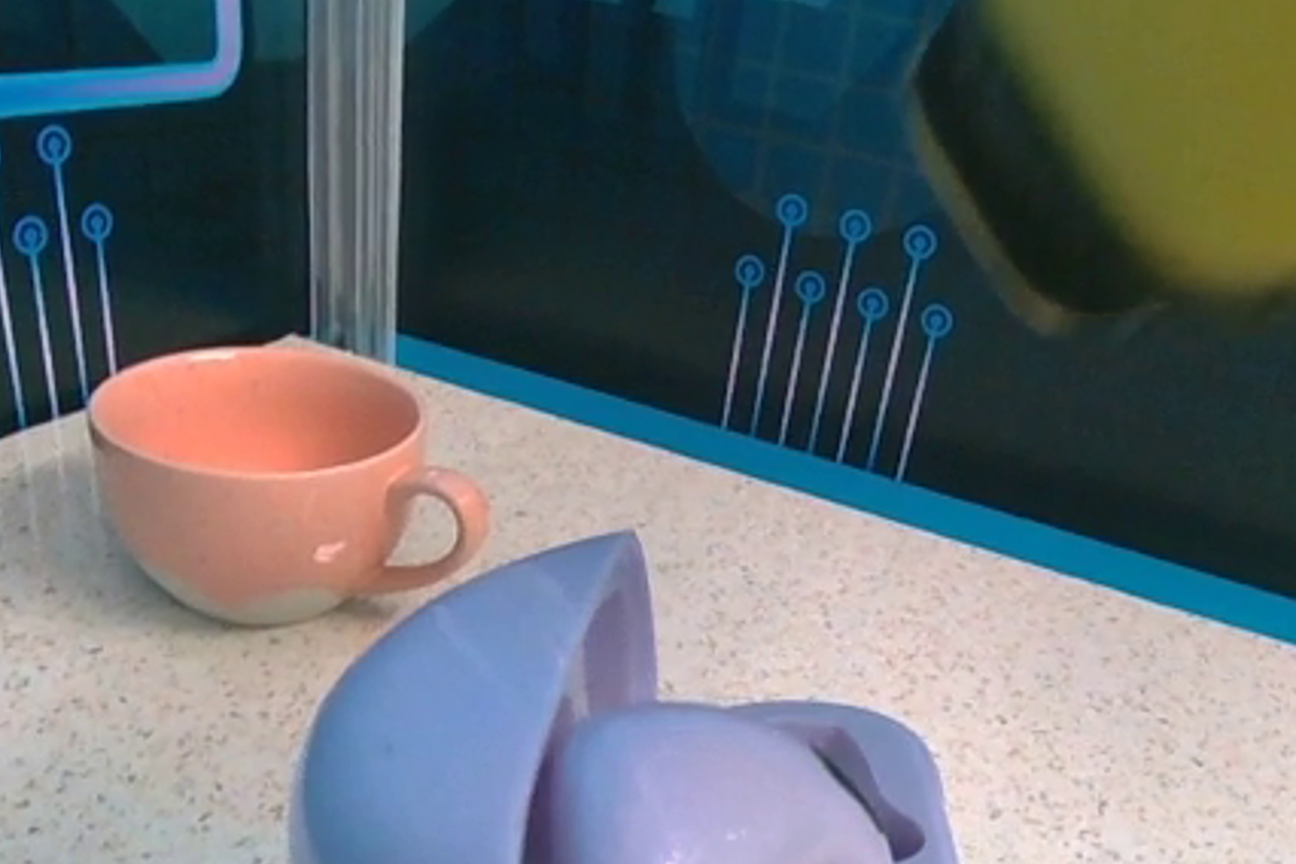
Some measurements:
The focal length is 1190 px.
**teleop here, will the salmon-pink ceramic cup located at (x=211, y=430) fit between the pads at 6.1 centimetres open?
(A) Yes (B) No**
B

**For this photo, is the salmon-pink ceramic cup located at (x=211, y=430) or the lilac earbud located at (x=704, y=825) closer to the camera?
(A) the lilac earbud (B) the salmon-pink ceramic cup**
A

